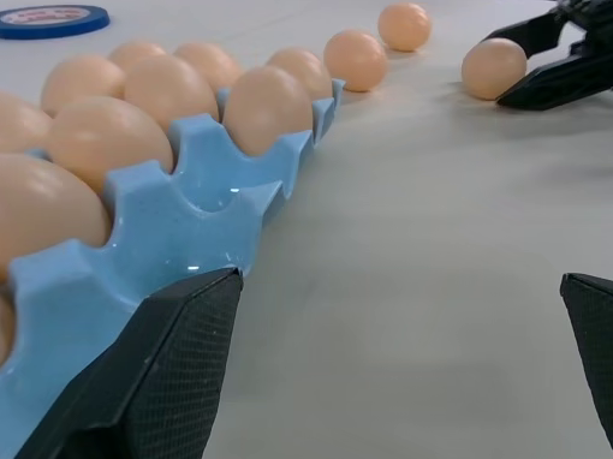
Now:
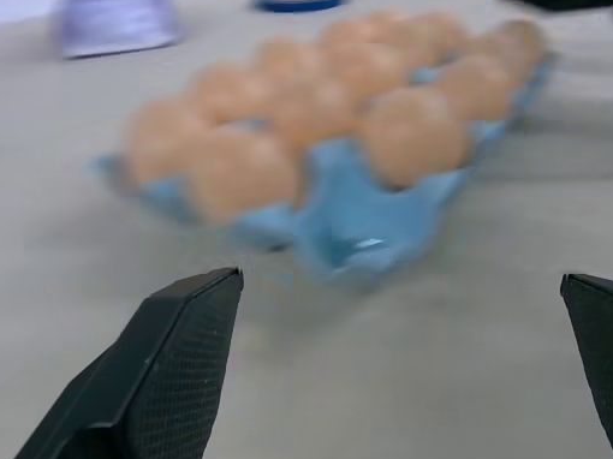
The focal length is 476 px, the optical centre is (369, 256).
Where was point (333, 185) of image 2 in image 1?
[56, 311]
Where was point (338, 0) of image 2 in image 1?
[101, 21]
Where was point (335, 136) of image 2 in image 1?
[56, 234]
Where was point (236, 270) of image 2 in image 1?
on the gripper
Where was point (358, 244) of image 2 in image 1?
hidden
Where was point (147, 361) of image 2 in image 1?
on the gripper
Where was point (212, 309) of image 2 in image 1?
on the gripper
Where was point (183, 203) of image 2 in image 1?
out of view
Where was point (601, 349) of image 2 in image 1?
on the gripper
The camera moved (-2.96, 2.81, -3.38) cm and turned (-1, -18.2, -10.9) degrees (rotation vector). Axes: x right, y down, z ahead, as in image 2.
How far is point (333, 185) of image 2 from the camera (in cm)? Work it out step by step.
In image 1: (56, 311)
Lens distortion: small
Corrected for the turn = (56, 311) rotated by (1, 18.2, 10.9) degrees = (237, 257)
Disparity in x = 237 - 333 = -96 px
Pixels from centre = 237 - 369 = -132 px
Depth = (focal length * move right - pixels from centre * move ahead) / disparity = (476 * (-2.96) - (-132) * (-3.38)) / (-96) = (-1408.96 - 446.16) / (-96) = -1855.12 / (-96) = 19.3 cm
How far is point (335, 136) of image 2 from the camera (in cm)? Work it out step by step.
In image 1: (56, 234)
Lens distortion: small
Corrected for the turn = (56, 234) rotated by (1, 18.2, 10.9) degrees = (248, 191)
Disparity in x = 248 - 335 = -87 px
Pixels from centre = 248 - 369 = -121 px
Depth = (focal length * move right - pixels from centre * move ahead) / disparity = (476 * (-2.96) - (-121) * (-3.38)) / (-87) = (-1408.96 - 408.98) / (-87) = -1817.94 / (-87) = 20.9 cm
